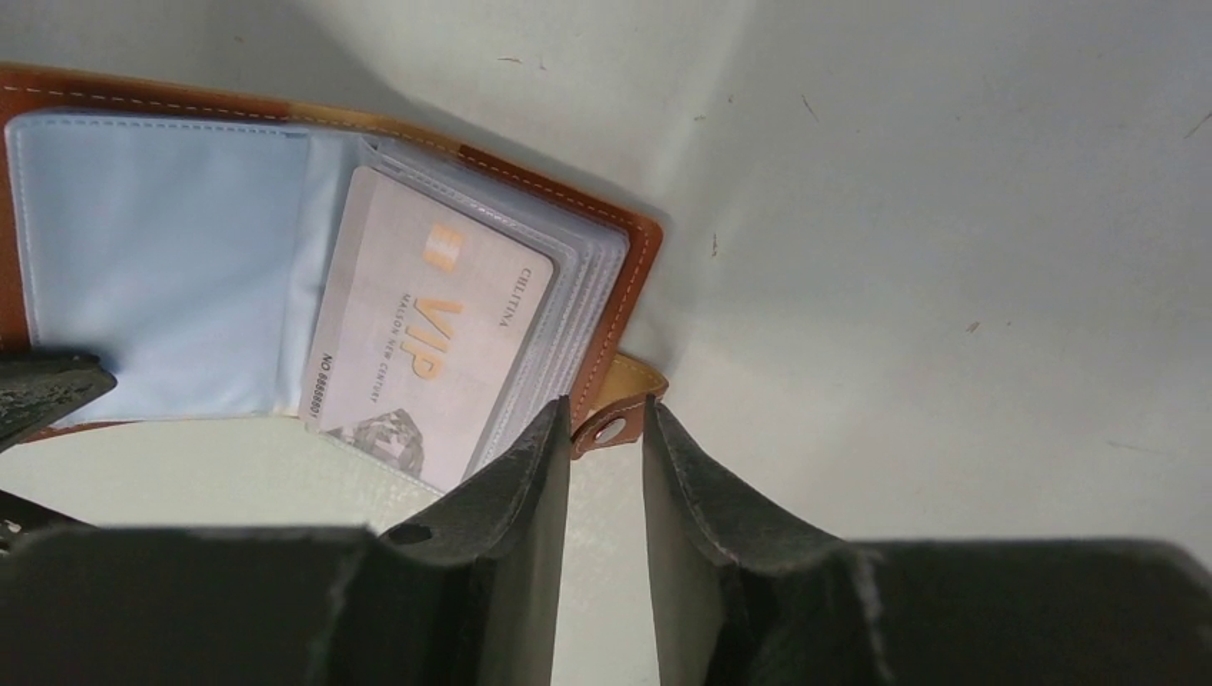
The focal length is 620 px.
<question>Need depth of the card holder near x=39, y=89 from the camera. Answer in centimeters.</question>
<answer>11.2 centimeters</answer>
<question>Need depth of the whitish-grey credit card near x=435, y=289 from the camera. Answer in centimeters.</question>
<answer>16.2 centimeters</answer>
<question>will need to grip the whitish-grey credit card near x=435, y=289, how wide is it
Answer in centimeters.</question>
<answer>5.5 centimeters</answer>
